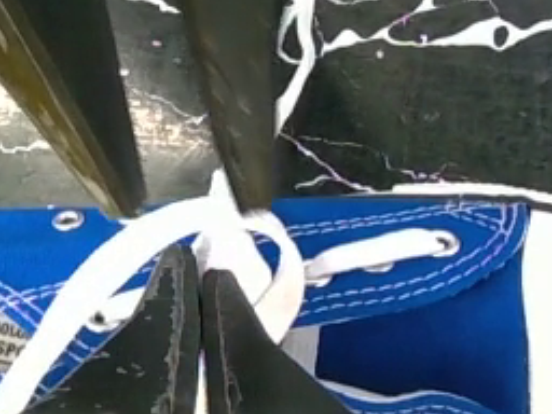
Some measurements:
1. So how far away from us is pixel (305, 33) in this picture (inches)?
10.7
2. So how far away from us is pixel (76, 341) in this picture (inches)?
7.2
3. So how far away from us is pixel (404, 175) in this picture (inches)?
10.3
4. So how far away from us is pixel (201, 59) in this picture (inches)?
4.4
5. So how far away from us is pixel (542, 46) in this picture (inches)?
10.5
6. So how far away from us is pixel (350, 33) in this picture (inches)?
10.7
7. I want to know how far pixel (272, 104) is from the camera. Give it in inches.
4.8
